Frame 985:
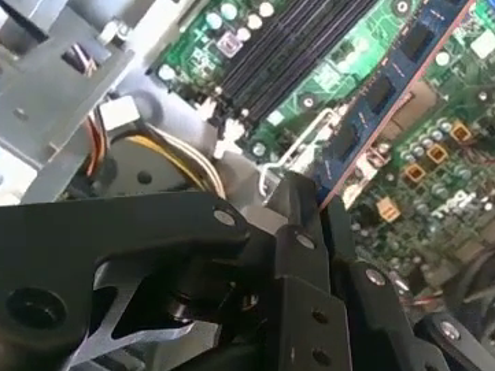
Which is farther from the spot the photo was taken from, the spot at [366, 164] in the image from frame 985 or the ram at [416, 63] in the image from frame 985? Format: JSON {"value": "spot at [366, 164] in the image from frame 985"}
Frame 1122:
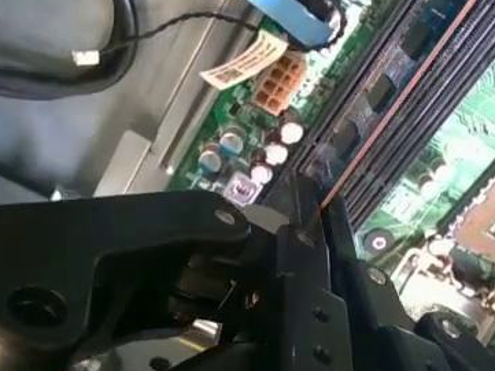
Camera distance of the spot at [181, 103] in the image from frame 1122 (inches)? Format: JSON {"value_in": 7.7}
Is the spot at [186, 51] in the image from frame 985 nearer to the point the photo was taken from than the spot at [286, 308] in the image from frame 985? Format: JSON {"value": false}
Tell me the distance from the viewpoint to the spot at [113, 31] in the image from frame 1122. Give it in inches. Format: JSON {"value_in": 7.3}
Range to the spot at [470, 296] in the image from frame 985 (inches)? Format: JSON {"value_in": 12.0}
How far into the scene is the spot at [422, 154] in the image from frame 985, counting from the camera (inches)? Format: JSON {"value_in": 13.1}
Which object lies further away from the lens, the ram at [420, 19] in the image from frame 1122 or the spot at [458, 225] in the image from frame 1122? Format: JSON {"value": "spot at [458, 225] in the image from frame 1122"}
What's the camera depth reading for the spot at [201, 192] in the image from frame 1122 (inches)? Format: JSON {"value_in": 4.6}
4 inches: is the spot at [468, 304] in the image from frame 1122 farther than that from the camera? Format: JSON {"value": true}
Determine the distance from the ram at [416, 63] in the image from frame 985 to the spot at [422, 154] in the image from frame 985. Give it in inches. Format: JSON {"value_in": 8.1}
